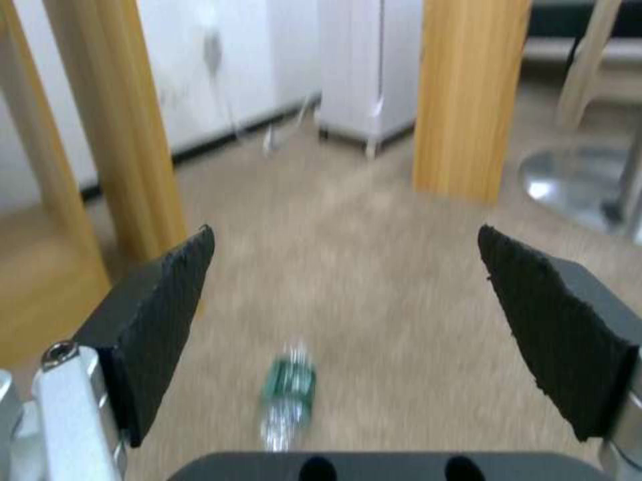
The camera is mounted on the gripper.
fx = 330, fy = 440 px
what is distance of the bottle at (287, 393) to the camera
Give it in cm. 43.8 centimetres
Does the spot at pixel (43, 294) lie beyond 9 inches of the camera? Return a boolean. true
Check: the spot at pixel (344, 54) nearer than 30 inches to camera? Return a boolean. false
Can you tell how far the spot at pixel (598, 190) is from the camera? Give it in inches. 32.6 inches
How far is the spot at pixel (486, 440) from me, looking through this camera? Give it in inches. 16.4 inches
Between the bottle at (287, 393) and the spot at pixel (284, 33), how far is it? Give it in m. 1.358 metres
